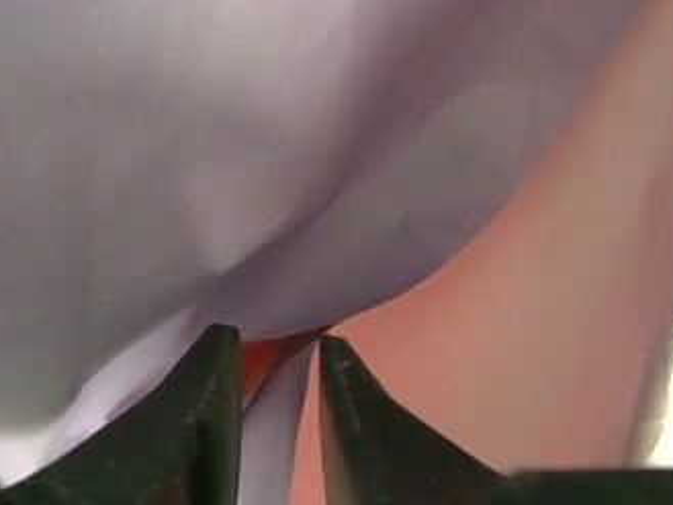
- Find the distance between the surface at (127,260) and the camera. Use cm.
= 14.5
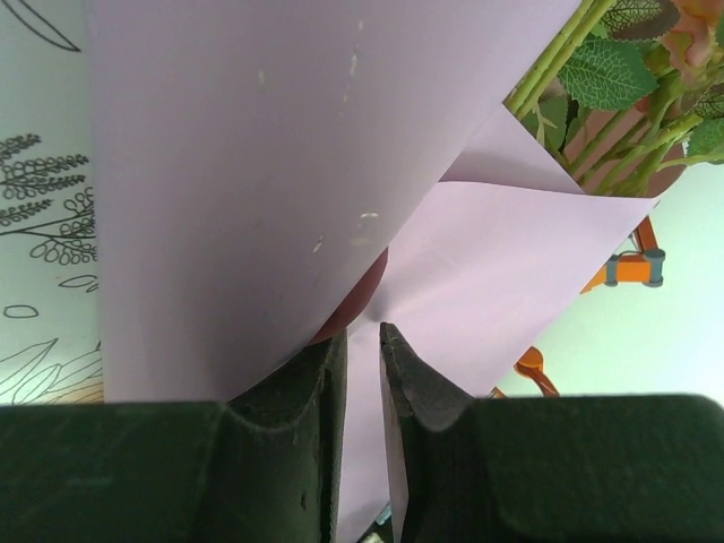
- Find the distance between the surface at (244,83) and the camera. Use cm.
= 7.7
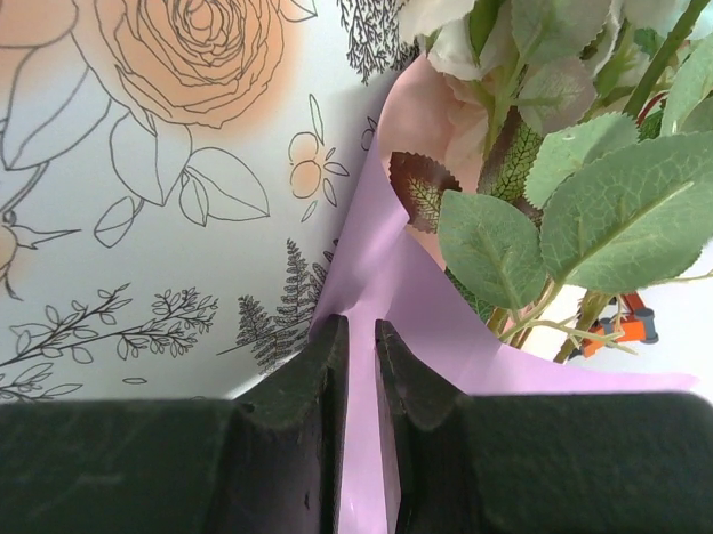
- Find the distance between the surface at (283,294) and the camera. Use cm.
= 12.5
